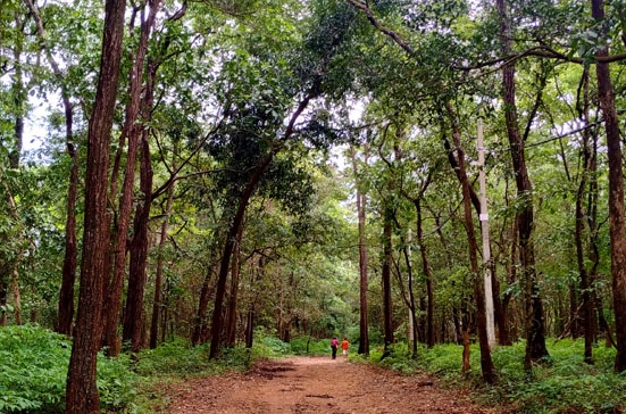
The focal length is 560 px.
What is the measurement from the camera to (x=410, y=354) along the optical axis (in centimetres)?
2020

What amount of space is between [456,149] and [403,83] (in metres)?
3.72

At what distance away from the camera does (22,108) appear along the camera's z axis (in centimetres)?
1450

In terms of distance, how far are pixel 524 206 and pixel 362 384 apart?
7.32 meters

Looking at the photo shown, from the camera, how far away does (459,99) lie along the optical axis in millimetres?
10911

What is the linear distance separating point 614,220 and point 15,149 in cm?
1605

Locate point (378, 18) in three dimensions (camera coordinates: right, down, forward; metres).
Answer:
(1.63, -4.73, 14.02)

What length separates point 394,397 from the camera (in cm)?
1294

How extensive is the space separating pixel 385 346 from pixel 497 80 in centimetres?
1348

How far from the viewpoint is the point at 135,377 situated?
10996 mm

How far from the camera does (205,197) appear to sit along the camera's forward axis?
21569 mm

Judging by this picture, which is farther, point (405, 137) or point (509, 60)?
point (405, 137)

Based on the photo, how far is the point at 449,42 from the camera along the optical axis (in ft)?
29.4

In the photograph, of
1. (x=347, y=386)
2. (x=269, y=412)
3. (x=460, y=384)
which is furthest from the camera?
(x=347, y=386)

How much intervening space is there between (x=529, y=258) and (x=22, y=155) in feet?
51.9

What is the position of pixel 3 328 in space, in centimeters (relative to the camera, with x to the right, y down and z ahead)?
(-606, 237, 1049)

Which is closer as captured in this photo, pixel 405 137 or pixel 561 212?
pixel 405 137

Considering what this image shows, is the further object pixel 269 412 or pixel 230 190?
pixel 230 190

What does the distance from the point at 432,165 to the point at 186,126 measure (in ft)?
24.2

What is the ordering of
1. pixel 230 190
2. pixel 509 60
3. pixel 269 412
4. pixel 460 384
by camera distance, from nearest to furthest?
pixel 509 60, pixel 269 412, pixel 460 384, pixel 230 190

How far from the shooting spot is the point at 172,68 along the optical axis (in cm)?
1439

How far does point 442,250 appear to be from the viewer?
86.3 feet

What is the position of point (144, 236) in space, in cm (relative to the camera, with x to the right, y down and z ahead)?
(-498, 85, 1608)
